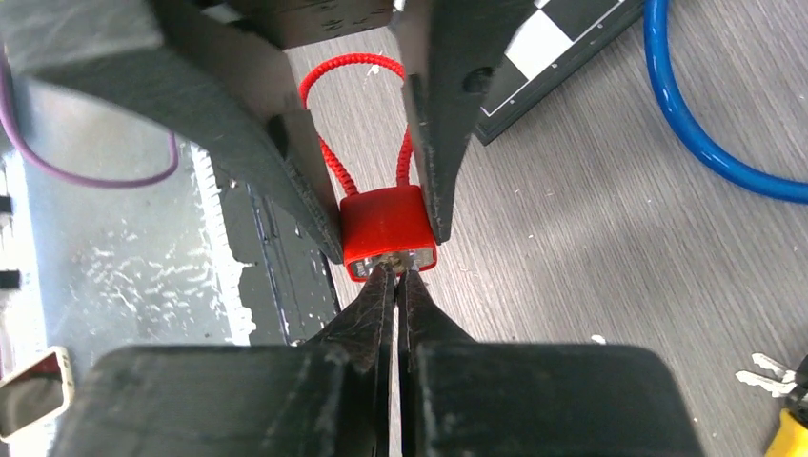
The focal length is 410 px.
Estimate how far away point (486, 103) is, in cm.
29.5
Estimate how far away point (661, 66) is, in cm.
24.5
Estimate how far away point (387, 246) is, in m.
0.147
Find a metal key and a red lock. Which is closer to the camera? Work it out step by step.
Metal key: pixel (778, 386), depth: about 23.4 cm
Red lock: pixel (388, 235), depth: about 14.9 cm
Depths: 14.9 < 23.4
Closer: red lock
